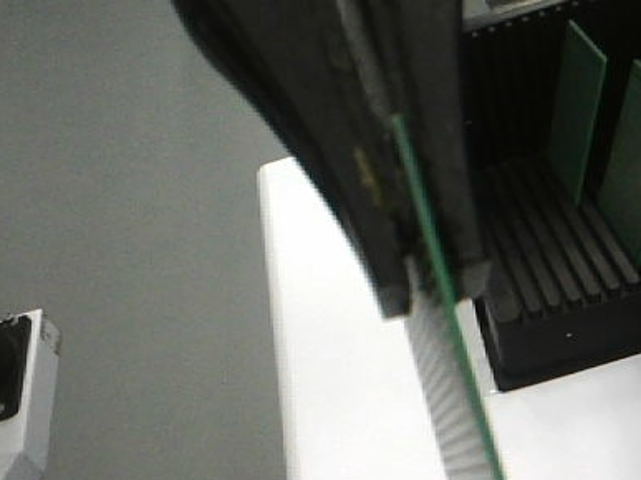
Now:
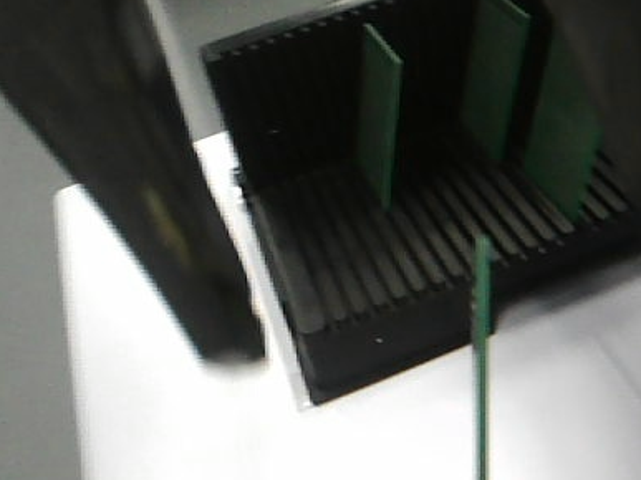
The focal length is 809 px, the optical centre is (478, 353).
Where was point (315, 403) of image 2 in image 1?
[502, 390]
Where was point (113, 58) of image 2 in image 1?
moved
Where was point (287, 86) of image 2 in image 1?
[491, 79]
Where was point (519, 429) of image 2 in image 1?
out of view
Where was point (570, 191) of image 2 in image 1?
out of view
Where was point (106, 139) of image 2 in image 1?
moved
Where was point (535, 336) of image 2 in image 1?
out of view
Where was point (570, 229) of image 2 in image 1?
out of view
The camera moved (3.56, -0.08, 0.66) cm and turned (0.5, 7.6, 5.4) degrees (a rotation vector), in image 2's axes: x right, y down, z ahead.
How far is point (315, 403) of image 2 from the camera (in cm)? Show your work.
Same point in image 1: (502, 390)
Lens distortion: small
Corrected for the turn = (502, 390) rotated by (-0.5, -7.6, -5.4) degrees = (398, 400)
Disparity in x = 398 − 315 = 83 px
Pixels from centre = 398 − 478 = -80 px
Depth = (focal length × move right − pixels from centre × move ahead) ÷ disparity = (809 × 3.56 − (-80) × 0.66) ÷ 83 = (2880.04 − (-52.8)) ÷ 83 = 2932.84 ÷ 83 = 35.3 cm
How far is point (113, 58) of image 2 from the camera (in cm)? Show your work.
Same point in image 1: it moved, so can't triangulate
Estimated depth ≈ 9.8 cm
